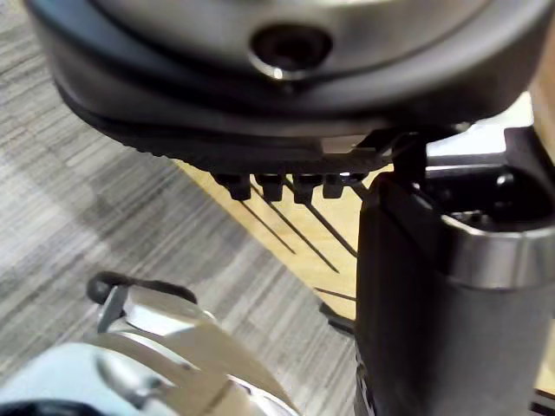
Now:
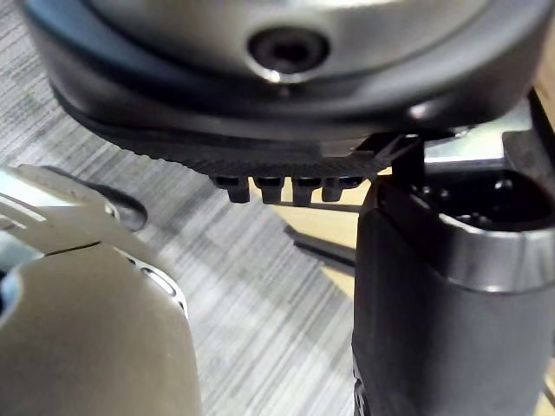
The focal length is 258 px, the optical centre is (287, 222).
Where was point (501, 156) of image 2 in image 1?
moved
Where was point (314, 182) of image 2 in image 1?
on the gripper
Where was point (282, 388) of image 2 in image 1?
out of view
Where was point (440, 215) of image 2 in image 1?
on the gripper
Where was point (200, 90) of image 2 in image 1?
on the gripper
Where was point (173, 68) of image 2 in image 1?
on the gripper
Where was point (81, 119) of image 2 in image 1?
on the gripper
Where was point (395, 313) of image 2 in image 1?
on the gripper
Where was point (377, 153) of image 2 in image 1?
on the gripper
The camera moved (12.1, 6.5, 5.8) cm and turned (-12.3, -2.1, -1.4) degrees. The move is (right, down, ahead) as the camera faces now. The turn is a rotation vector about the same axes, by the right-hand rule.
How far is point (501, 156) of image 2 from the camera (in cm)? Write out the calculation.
Match in image 1: it moved, so can't triangulate
Depth by eye ~ 5.3 cm
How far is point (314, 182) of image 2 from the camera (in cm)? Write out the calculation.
Match in image 1: it moves with the camera, so can't triangulate
Depth by eye ~ 11.0 cm
